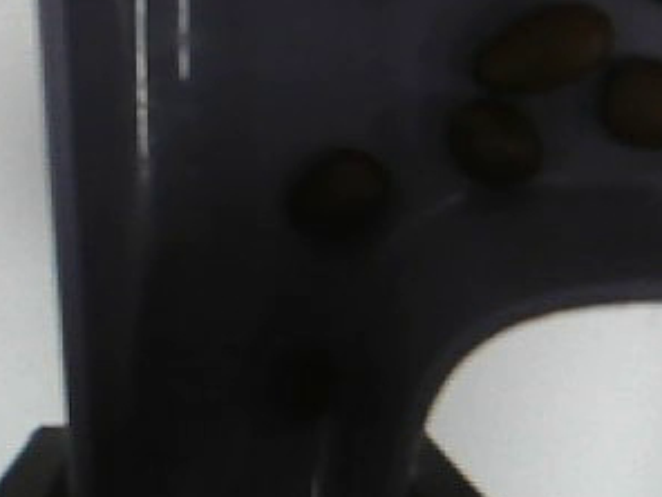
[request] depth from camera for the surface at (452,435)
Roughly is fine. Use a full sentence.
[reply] The camera depth at the surface at (452,435) is 20cm.
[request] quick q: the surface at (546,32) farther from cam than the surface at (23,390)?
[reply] No.
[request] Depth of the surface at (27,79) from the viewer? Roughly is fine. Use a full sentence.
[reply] Measured from the camera, the surface at (27,79) is 17cm away.
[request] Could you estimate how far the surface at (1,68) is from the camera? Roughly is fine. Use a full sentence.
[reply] The distance between the lens and the surface at (1,68) is 17cm.
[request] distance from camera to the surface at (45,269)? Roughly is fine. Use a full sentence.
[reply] In this image, the depth of the surface at (45,269) is roughly 18cm.
